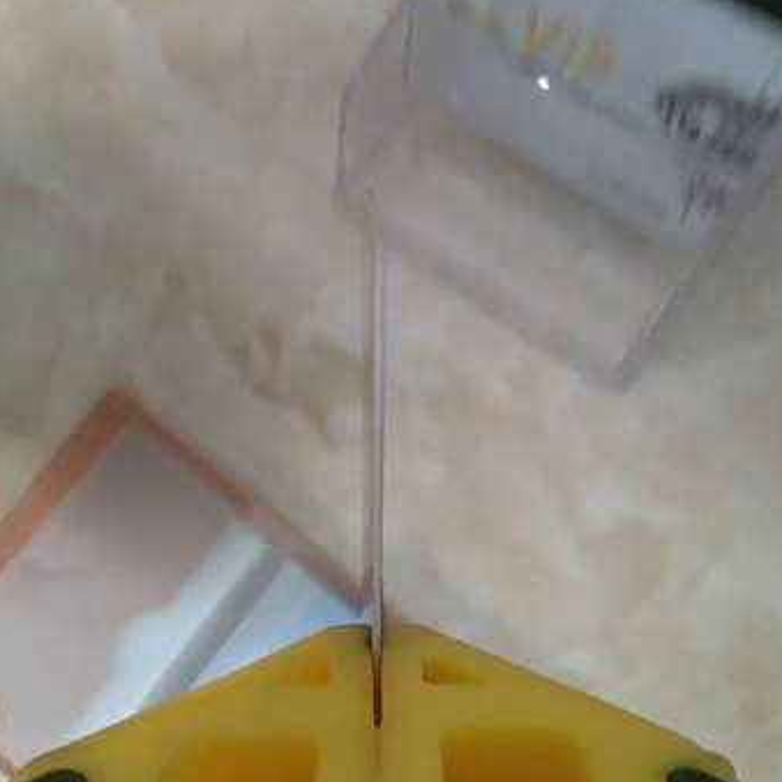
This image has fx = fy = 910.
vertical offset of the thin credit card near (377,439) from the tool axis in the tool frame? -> down: 7 cm
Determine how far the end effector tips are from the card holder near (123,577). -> about 19 cm
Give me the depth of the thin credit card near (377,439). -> about 26 cm
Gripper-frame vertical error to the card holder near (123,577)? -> down: 11 cm
